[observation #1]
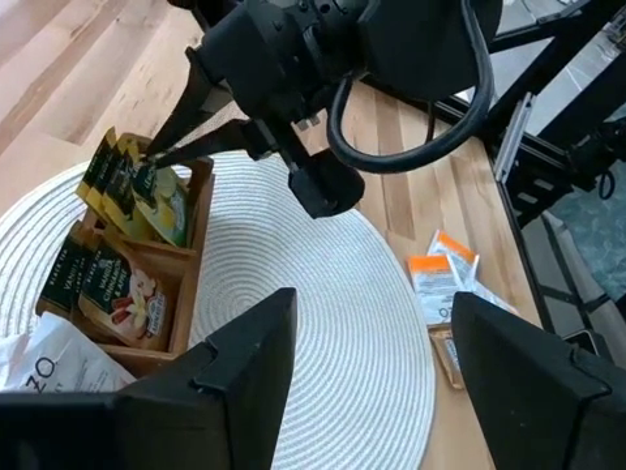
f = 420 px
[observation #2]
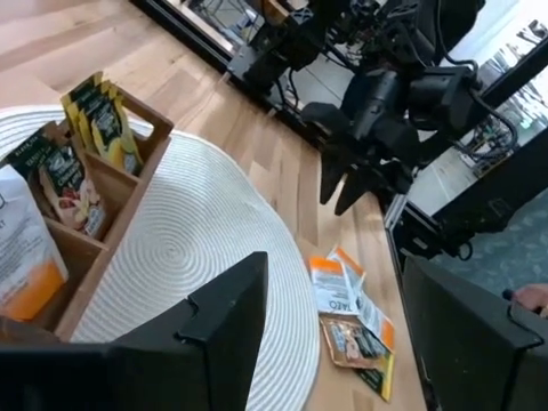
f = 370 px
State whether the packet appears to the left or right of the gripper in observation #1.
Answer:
Left
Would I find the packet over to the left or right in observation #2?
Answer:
Left
